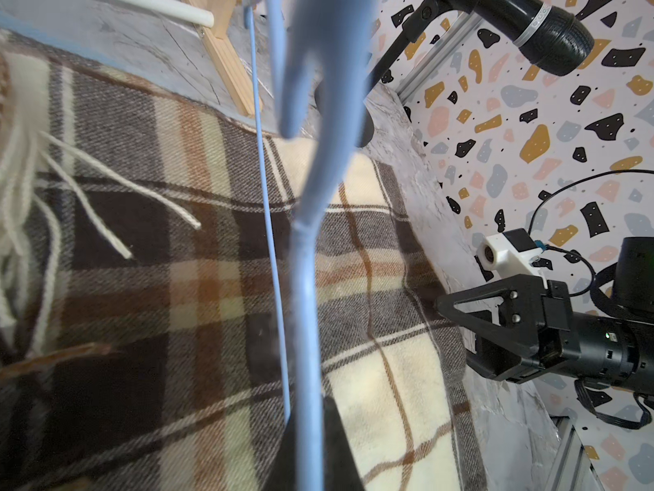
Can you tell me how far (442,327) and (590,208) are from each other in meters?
0.406

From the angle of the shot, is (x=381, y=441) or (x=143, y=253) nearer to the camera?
(x=143, y=253)

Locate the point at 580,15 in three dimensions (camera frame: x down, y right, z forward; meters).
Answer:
(-0.359, 0.422, 0.491)

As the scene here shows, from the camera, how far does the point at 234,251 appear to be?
0.189 meters

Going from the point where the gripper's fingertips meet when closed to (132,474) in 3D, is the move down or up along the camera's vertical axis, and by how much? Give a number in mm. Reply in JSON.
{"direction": "down", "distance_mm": 37}

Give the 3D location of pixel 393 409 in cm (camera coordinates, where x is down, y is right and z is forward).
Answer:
(12.0, 5.2, 21.3)

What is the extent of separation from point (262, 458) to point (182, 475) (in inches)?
1.66

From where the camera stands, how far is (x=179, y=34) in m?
0.285

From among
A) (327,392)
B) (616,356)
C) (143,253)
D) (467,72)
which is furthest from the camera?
(467,72)

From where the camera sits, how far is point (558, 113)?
51.3 centimetres

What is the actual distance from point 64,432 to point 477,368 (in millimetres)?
322

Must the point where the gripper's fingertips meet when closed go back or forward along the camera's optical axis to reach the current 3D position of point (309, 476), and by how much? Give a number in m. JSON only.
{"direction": "back", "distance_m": 0.034}

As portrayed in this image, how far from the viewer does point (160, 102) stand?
19.5 cm

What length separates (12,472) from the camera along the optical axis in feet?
0.291

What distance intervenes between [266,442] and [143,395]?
71 millimetres

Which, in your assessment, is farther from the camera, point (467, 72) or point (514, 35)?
point (467, 72)

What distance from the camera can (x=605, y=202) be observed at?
18.74 inches

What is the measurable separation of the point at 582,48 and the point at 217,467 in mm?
465

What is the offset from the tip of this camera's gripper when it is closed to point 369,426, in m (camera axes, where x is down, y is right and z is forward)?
(0.068, 0.034, 0.101)

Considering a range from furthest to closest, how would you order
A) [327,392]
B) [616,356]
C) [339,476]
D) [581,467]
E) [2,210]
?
[581,467] → [616,356] → [327,392] → [2,210] → [339,476]

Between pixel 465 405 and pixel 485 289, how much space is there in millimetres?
123

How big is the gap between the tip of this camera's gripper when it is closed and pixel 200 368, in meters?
0.082

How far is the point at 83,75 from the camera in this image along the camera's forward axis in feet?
0.553

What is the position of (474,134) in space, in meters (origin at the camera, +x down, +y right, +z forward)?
(-0.219, 0.312, 0.604)

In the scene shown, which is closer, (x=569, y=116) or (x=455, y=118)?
(x=569, y=116)

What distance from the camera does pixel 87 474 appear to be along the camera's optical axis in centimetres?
10.1

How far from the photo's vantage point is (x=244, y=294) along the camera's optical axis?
0.180 metres
